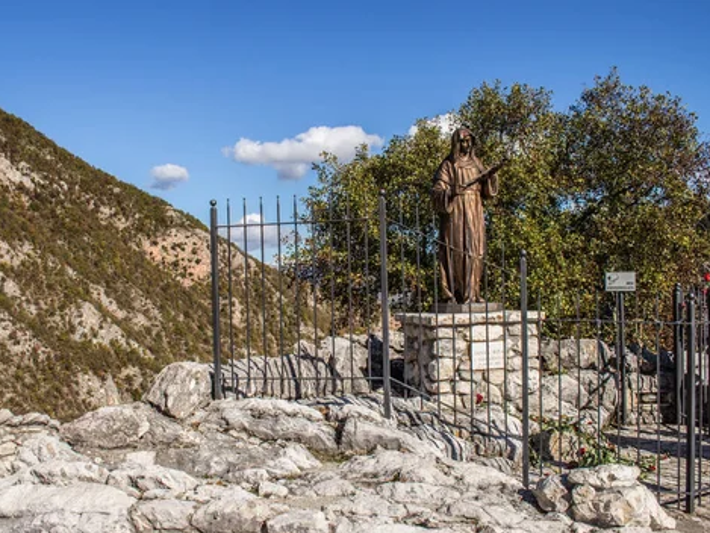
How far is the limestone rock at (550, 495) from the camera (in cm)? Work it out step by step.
Endpoints: (553, 473), (553, 512)
Actual size ≈ 25.1 cm
Size in pixels = 512 - 473 = 39 px
Focal length ≈ 660 px
Depth = focal length · actual size / size in pixels = 660 · 25.1 / 39 = 424.8 cm
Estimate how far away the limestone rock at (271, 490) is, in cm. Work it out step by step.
Endpoints: (257, 488), (288, 491)
Actual size ≈ 21.2 cm
Size in pixels = √((288 - 257)² + (491 - 488)²) = 31 px
Depth = focal length · actual size / size in pixels = 660 · 21.2 / 31 = 451.4 cm
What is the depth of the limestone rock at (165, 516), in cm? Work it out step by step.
Endpoints: (135, 509), (194, 509)
Actual size ≈ 36.1 cm
Size in pixels = 194 - 135 = 59 px
Depth = focal length · actual size / size in pixels = 660 · 36.1 / 59 = 403.8 cm
